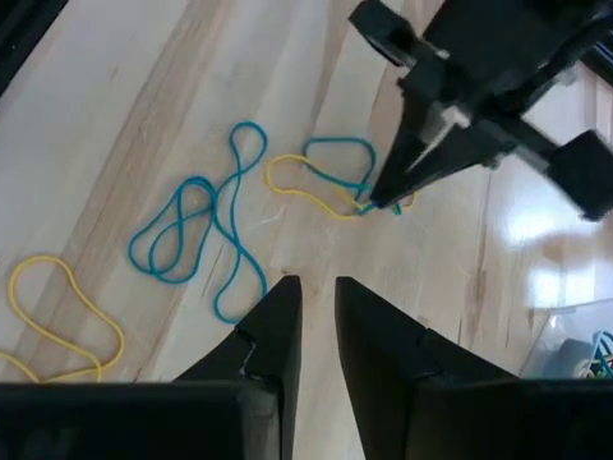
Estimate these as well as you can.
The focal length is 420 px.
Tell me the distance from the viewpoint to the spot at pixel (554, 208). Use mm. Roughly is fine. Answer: 451 mm, roughly.
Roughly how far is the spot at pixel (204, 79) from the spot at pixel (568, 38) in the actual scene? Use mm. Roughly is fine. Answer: Somewhere around 218 mm.
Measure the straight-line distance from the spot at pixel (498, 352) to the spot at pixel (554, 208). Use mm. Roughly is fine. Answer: 183 mm
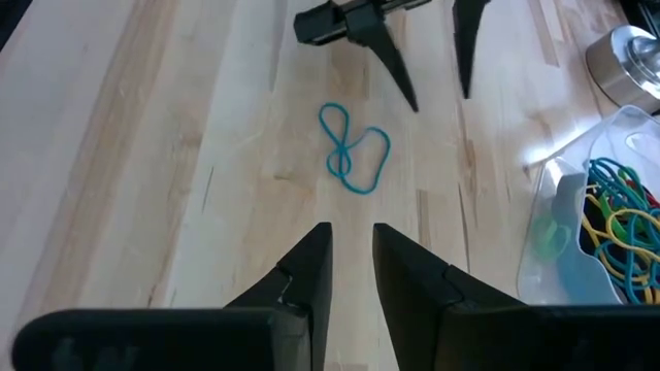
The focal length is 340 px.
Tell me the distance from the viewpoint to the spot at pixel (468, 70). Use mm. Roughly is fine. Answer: 244 mm, roughly.
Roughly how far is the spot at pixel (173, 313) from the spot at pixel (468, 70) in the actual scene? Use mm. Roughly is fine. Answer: Somewhere around 260 mm.
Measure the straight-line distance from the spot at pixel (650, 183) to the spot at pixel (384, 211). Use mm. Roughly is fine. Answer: 352 mm
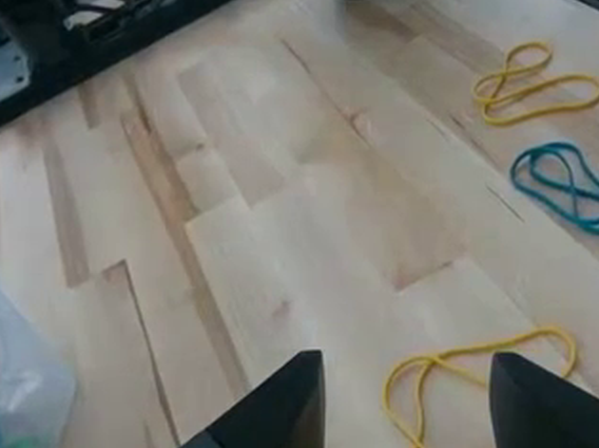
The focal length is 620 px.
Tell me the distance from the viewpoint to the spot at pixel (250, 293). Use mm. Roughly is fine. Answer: 354 mm, roughly.
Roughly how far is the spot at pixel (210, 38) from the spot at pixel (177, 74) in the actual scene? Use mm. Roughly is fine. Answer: Somewhere around 53 mm.
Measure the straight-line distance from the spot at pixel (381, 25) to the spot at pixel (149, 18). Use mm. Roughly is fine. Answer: 244 mm
